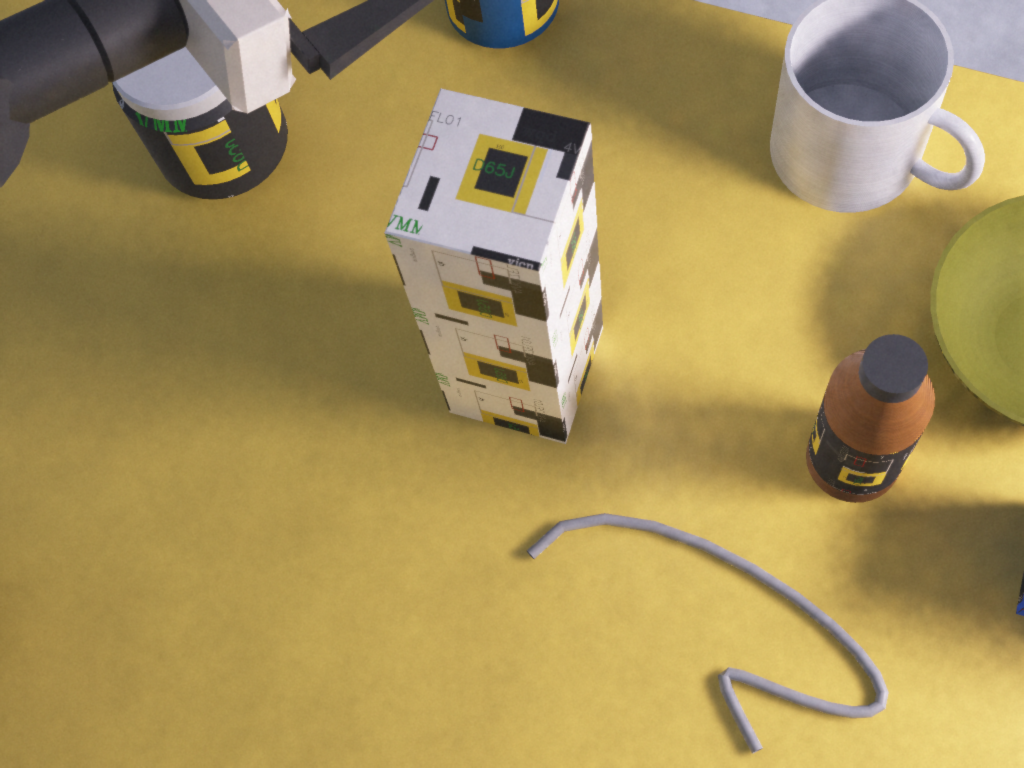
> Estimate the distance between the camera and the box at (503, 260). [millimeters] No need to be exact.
About 594mm.
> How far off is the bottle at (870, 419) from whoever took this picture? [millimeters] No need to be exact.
About 673mm.
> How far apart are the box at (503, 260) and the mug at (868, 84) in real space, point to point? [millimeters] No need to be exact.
About 372mm.
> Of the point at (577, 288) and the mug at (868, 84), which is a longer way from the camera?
The mug at (868, 84).
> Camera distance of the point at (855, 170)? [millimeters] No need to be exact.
About 792mm.
